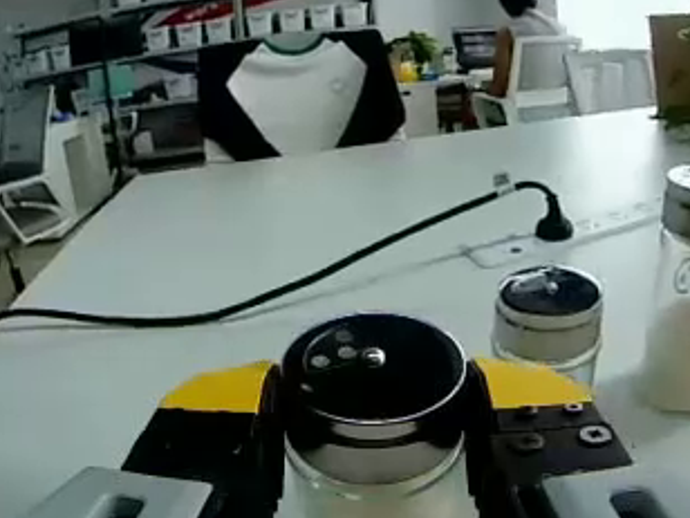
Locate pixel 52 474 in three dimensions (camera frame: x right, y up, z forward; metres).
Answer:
(-0.158, -0.127, 0.203)

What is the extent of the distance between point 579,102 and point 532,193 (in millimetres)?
1214

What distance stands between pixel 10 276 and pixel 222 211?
170.7 cm

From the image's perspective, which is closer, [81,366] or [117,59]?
[81,366]

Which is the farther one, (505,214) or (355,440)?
(505,214)

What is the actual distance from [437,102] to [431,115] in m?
0.193

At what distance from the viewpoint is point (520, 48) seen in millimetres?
1979

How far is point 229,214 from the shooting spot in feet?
1.991

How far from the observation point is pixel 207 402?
0.306 ft

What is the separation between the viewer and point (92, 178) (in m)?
3.306

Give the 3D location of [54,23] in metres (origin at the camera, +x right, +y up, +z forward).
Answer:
(-3.205, 2.298, 3.894)

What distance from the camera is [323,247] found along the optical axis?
0.469 meters

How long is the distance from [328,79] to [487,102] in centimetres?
162.1

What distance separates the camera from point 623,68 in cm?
234.5

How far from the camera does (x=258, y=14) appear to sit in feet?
13.782

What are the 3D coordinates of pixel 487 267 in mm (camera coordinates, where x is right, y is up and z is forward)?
(120, -10, 388)

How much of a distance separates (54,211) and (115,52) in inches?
73.37

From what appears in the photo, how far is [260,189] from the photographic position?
70.7cm

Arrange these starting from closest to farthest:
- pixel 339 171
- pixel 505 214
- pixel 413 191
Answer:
pixel 505 214 → pixel 413 191 → pixel 339 171

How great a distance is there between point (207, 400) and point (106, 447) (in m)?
0.188

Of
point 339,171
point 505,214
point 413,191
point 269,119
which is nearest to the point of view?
point 505,214

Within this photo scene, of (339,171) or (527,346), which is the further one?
(339,171)

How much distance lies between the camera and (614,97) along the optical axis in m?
2.399
